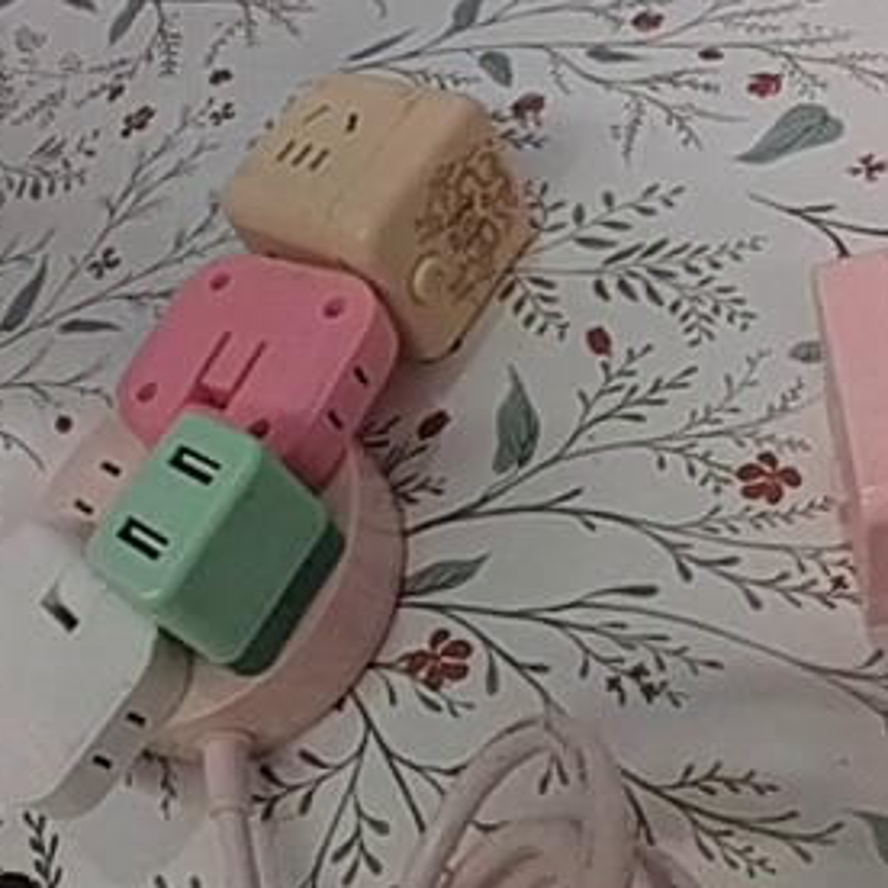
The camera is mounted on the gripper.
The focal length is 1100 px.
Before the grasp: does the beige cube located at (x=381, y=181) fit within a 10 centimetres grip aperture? yes
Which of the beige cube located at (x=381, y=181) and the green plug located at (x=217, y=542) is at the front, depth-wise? green plug
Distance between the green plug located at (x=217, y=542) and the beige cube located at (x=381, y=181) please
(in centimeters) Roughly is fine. 10
